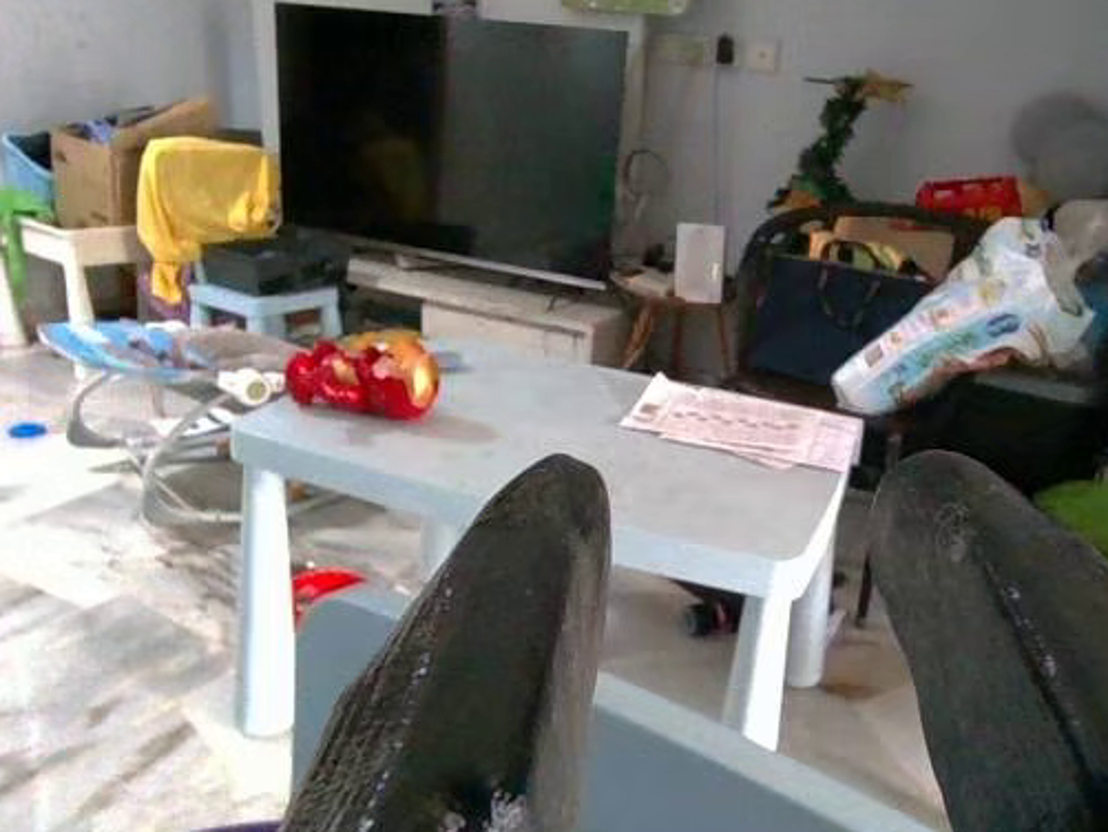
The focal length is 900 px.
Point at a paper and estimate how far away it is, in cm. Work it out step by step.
Position in the image: (779, 437)
Edge pixels: (635, 403), (857, 453)
Span in the image = √((857 − 635)² + (453 − 403)²) = 228 px
Actual span ≈ 31.1 cm
Distance = focal length × actual span / span in the image = 900 × 31.1 / 228 = 122.8 cm
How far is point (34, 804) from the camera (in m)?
1.082
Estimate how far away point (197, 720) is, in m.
1.229
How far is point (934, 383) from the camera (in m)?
1.474
